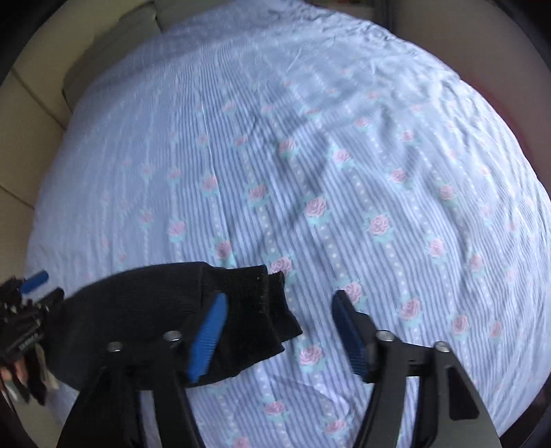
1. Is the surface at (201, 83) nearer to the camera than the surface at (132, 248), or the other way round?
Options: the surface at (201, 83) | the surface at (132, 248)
the surface at (132, 248)
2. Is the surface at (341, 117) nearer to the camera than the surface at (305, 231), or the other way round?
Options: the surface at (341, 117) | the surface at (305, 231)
the surface at (305, 231)
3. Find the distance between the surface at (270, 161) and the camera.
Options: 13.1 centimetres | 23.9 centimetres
23.9 centimetres
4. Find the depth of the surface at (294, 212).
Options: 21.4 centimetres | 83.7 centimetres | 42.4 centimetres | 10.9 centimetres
21.4 centimetres
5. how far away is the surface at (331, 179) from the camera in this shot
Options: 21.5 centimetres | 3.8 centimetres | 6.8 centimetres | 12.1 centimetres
21.5 centimetres
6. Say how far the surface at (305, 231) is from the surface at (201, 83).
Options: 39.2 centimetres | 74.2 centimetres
39.2 centimetres
